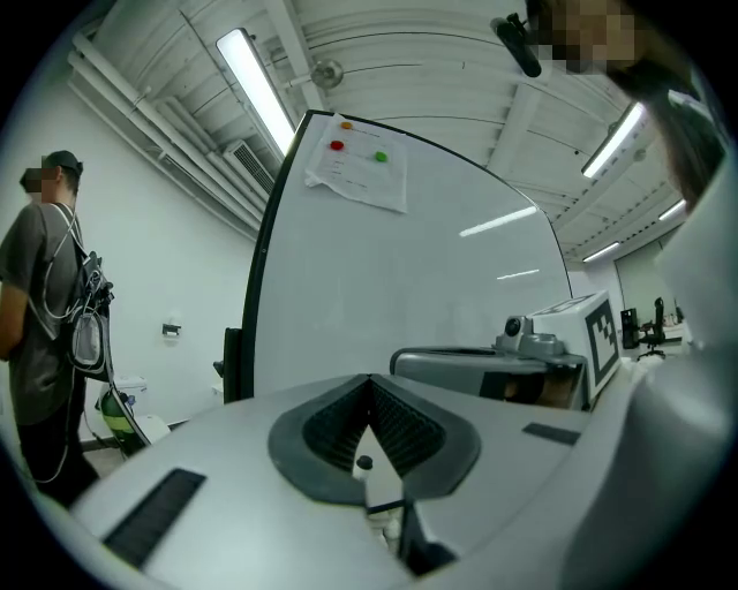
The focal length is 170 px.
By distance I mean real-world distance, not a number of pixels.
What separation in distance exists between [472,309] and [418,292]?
131 millimetres

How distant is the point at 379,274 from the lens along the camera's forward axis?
0.27m

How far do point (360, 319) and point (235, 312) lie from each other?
2.75 meters

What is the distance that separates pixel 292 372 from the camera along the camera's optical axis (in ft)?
0.68

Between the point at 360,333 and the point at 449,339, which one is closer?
the point at 360,333

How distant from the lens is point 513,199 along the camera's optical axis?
1.695 ft

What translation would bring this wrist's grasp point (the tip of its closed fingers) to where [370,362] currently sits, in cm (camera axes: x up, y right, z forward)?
(-4.6, -0.6, 13.1)

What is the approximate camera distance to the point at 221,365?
0.18m

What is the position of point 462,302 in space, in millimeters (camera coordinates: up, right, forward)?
(-17, 182, 313)

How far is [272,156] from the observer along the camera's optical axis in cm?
149.5

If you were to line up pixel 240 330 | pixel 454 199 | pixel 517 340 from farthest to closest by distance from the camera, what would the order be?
pixel 454 199 > pixel 240 330 > pixel 517 340

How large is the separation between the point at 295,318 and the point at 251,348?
71 millimetres

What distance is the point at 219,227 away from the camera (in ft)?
6.15

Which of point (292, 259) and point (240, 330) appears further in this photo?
point (292, 259)

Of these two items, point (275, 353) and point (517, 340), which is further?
point (275, 353)

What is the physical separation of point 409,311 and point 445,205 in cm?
27.4

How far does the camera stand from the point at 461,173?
0.43m

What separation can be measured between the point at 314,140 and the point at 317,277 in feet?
1.08

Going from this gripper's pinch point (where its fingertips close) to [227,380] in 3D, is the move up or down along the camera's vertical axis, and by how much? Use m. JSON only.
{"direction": "down", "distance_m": 0.054}

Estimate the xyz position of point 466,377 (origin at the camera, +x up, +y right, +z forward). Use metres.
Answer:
(-0.050, 0.058, 0.090)

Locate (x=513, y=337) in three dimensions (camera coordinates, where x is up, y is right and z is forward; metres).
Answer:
(-0.040, 0.133, 0.131)

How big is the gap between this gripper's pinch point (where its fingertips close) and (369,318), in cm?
14.5

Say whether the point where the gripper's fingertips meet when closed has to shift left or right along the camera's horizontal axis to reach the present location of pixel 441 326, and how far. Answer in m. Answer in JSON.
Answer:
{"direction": "right", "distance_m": 0.117}

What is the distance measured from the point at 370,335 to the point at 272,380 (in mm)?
148

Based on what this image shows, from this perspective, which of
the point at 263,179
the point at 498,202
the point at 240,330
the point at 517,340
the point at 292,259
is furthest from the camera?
the point at 263,179

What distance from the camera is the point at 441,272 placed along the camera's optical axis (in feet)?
1.02

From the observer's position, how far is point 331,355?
22.7 centimetres
